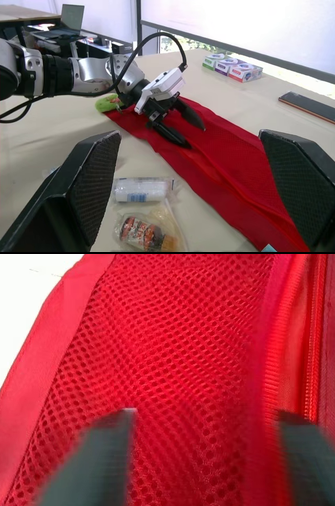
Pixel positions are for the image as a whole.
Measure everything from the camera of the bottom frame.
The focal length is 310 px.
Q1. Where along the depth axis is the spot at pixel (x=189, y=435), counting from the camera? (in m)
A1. About 0.105 m.

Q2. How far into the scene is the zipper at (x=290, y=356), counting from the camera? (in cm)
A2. About 12.1 cm.

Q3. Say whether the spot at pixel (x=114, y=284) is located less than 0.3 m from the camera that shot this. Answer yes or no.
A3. Yes.

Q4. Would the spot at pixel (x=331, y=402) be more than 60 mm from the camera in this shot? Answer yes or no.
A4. Yes.

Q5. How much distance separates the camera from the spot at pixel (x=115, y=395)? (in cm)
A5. About 12.1 cm.

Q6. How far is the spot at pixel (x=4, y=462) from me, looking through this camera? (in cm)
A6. About 11.7 cm.

